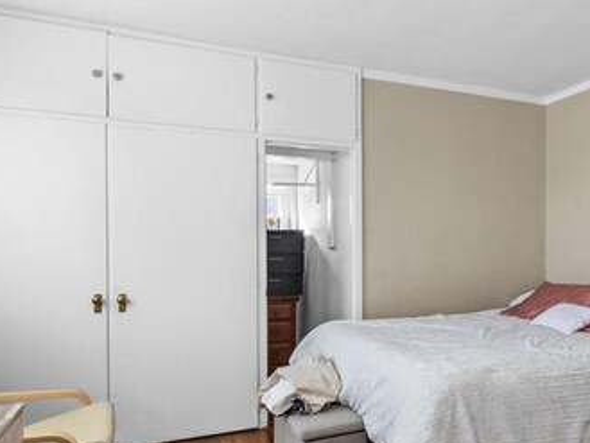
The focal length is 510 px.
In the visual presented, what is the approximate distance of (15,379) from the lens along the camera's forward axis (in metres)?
3.26

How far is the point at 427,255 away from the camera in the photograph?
4.01m

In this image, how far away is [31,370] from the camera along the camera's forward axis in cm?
329

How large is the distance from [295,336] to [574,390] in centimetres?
237

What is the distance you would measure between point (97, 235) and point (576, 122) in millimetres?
3688

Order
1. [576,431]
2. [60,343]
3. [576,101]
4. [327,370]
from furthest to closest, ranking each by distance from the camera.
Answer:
[576,101]
[60,343]
[327,370]
[576,431]

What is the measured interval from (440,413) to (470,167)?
2698 millimetres

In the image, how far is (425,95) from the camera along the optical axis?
161 inches

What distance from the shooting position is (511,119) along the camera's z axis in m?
4.27

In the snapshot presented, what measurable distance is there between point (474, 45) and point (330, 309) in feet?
7.57

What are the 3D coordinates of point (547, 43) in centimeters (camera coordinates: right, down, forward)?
(169, -118, 324)

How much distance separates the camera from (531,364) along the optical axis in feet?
6.90

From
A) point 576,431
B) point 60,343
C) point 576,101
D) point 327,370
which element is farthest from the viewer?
point 576,101

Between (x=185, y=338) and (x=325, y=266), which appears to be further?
(x=325, y=266)

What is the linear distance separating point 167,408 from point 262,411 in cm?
61

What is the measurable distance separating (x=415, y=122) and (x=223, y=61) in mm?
1493

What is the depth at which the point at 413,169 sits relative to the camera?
403 cm

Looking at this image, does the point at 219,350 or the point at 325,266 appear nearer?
the point at 219,350

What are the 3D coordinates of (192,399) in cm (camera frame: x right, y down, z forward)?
(-64, 118, 347)

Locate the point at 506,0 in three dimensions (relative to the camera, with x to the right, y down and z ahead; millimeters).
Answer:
(1174, -1211, 2744)

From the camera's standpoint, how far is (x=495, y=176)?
420 cm

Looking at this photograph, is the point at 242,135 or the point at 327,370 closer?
the point at 327,370

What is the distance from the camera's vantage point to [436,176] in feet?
13.4
